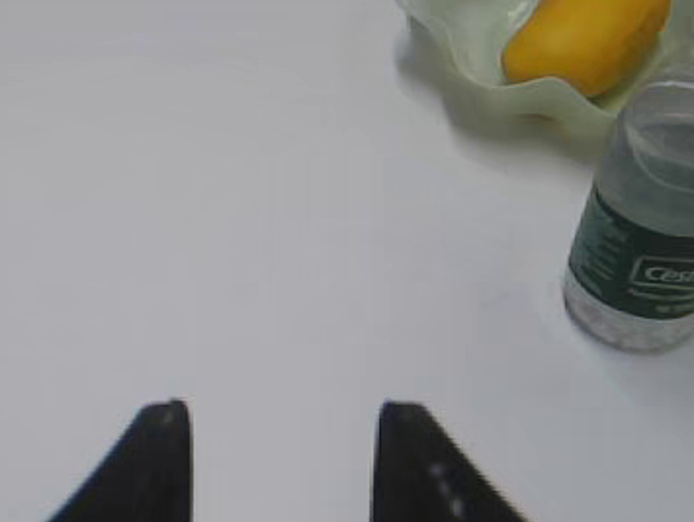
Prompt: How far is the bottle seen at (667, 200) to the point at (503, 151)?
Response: 15.7 centimetres

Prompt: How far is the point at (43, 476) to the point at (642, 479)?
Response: 23.5 centimetres

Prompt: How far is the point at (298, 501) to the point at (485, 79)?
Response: 28.1 centimetres

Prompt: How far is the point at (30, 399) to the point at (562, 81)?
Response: 28.9 centimetres

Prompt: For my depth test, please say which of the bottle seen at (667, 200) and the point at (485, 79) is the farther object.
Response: The point at (485, 79)

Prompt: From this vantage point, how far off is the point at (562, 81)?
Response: 47.6 centimetres

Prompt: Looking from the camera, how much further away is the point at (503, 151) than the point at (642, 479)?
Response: 12.5 centimetres

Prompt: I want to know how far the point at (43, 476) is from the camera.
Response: 37.6 centimetres

